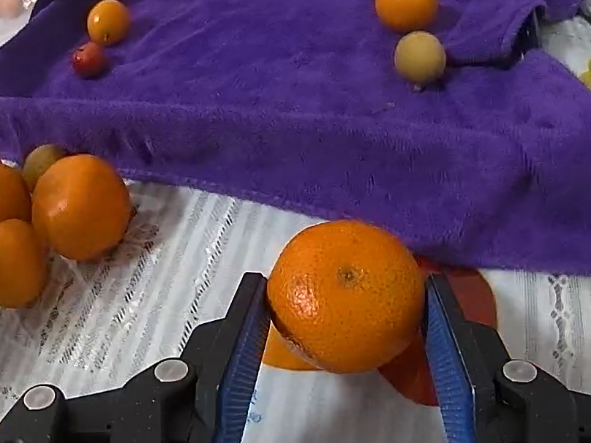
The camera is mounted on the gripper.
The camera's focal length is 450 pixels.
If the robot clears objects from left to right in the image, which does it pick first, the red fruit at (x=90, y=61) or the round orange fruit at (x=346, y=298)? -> the red fruit
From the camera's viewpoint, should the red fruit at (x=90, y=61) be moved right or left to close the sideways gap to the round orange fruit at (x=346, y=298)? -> right
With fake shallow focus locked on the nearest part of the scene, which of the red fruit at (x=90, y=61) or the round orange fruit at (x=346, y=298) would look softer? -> the red fruit
